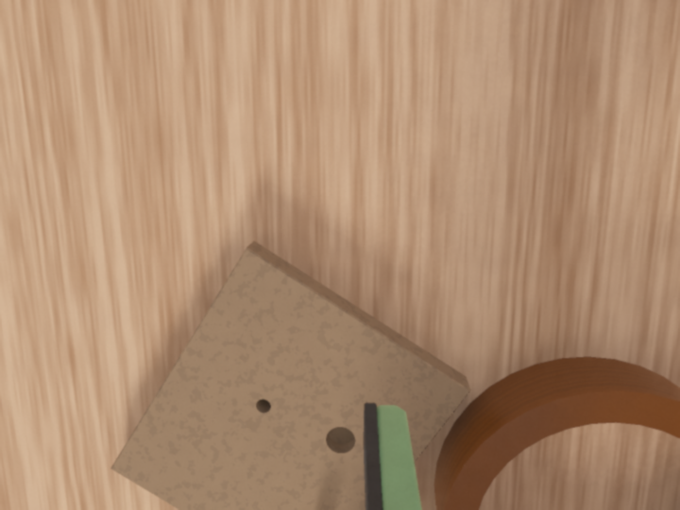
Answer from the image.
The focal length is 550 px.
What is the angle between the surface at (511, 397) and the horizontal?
Approx. 90 degrees
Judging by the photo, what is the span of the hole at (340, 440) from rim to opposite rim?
Approx. 1.0 centimetres
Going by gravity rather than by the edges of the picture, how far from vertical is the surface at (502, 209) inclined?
Approx. 90 degrees
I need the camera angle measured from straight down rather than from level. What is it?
Approx. 13 degrees
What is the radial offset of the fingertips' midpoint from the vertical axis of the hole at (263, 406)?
Approx. 4.3 centimetres
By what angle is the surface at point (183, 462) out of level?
Approx. 0 degrees
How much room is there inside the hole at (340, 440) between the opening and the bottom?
Approx. 0.6 centimetres
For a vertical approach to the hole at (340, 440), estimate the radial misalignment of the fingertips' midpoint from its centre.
Approx. 5.9 centimetres
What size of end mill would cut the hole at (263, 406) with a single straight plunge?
Approx. 0.5 centimetres
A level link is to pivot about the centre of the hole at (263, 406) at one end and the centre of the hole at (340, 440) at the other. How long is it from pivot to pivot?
Approx. 2.7 centimetres
